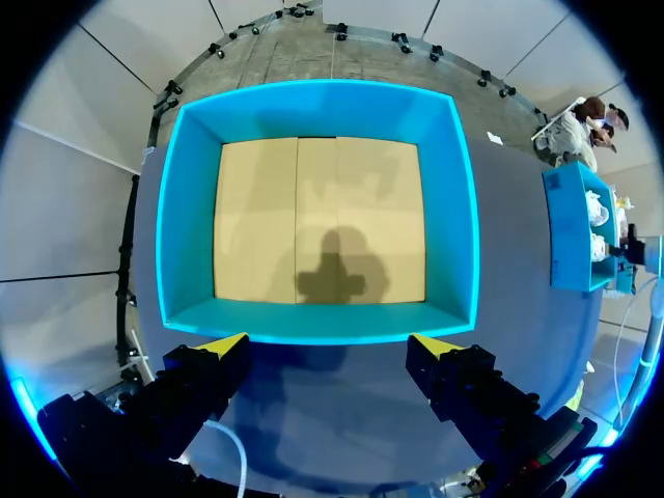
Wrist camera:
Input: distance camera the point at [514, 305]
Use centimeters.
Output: I'd estimate 34.6cm.
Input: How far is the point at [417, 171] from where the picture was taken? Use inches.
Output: Maybe 13.4in.
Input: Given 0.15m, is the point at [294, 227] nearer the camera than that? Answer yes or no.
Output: no
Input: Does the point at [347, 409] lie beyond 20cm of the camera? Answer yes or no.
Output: yes
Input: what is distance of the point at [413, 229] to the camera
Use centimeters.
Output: About 34.1cm.
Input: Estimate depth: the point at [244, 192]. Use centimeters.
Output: Somewhere near 33.8cm.
